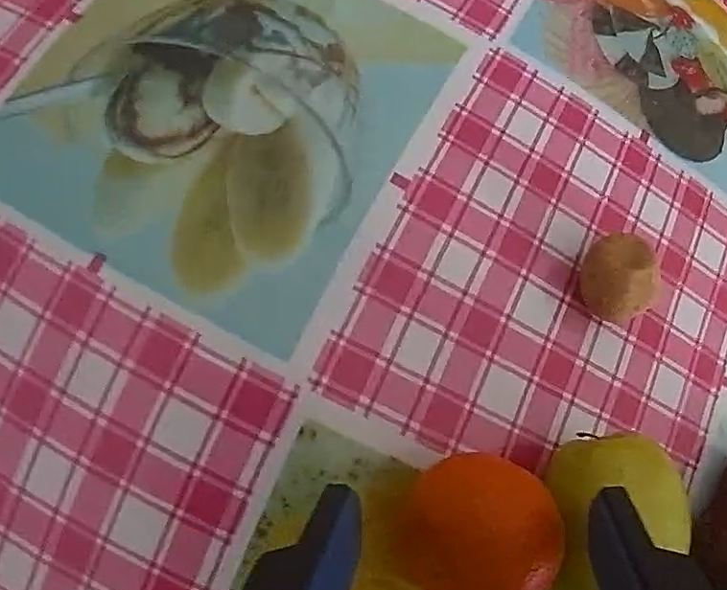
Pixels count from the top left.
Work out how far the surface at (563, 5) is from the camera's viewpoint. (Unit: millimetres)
189mm
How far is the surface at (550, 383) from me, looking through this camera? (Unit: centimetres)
15.7cm
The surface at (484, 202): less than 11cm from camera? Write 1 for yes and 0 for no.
0
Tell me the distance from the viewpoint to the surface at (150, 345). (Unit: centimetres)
13.8cm
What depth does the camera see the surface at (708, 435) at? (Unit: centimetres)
16.4cm
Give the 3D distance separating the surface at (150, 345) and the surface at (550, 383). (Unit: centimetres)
10.7cm
